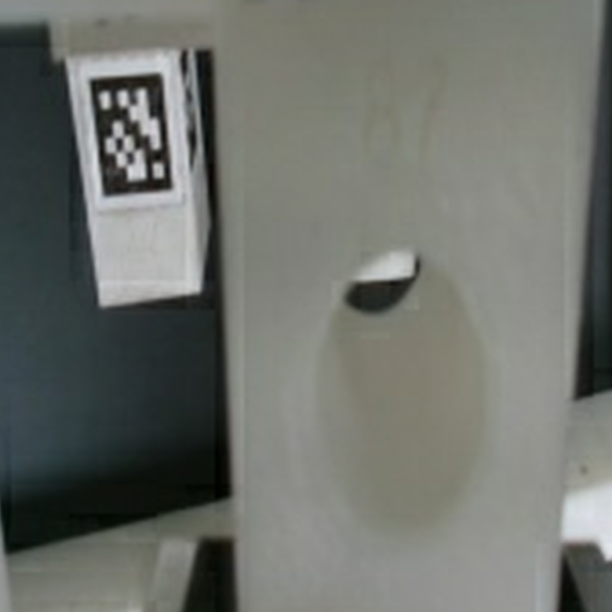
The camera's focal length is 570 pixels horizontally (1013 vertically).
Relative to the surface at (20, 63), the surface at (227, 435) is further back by 1.5 inches.
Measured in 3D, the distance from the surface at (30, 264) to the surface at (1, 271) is 0.4 inches.
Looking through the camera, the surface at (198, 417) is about 9.0 inches away.
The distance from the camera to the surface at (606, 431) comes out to 8.2 inches.
